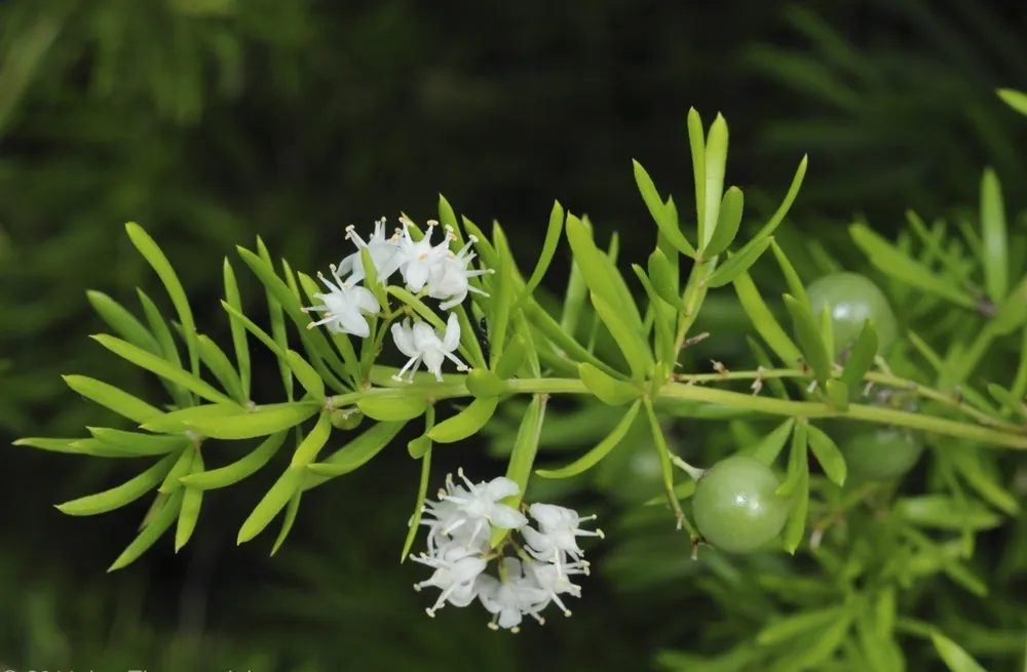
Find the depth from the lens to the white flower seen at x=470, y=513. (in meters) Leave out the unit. 0.099
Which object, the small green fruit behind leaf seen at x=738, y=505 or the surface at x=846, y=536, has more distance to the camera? surface at x=846, y=536
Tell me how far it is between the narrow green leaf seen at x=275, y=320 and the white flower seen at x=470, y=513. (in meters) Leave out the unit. 0.021
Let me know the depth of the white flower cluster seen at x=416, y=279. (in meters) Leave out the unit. 0.096
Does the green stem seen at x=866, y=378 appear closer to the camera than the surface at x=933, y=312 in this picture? Yes
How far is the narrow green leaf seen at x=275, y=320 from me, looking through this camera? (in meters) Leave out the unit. 0.107
